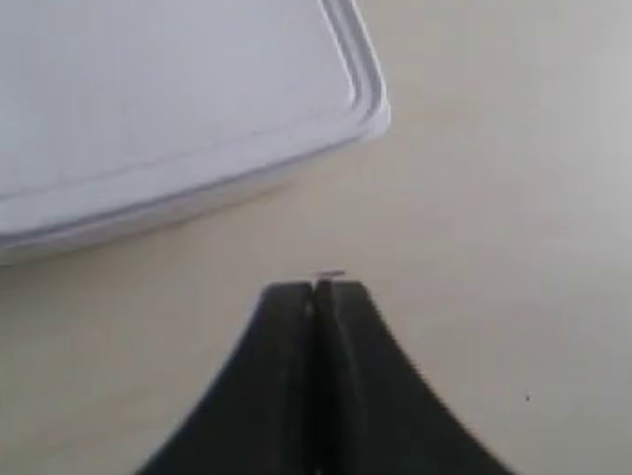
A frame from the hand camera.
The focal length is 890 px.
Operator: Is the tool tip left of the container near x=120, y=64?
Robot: No.
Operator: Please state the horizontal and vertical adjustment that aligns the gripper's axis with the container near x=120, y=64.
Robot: Left: 7.3 cm, down: 3.1 cm.
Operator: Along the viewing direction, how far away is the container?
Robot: 34.1 cm.
